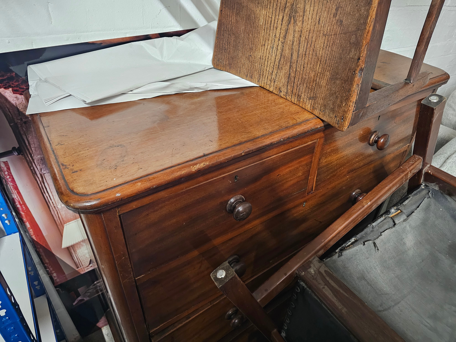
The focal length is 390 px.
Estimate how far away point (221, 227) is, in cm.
93.5
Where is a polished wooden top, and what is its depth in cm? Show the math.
Location: (171, 136)
Opposite edges: (50, 165), (442, 72)
Span in pixels = √((442 - 50)² + (165 - 72)²) = 403 px
Real span ≈ 90.0 cm
Depth = focal length · real span / span in pixels = 390 · 90.0 / 403 = 87.1 cm
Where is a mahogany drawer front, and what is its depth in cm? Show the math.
Location: (253, 247)
Opposite edges: (143, 311), (406, 148)
Span in pixels = √((406 - 143)² + (311 - 148)²) = 309 px
Real span ≈ 84.5 cm
Depth = focal length · real span / span in pixels = 390 · 84.5 / 309 = 106.7 cm
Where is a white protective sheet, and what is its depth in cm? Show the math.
Location: (129, 72)
Opposite edges: (30, 89), (253, 83)
Span in pixels = √((253 - 30)² + (89 - 83)²) = 223 px
Real span ≈ 61.7 cm
Depth = focal length · real span / span in pixels = 390 · 61.7 / 223 = 107.9 cm
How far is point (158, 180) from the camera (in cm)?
75.3
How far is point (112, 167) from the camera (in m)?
0.770
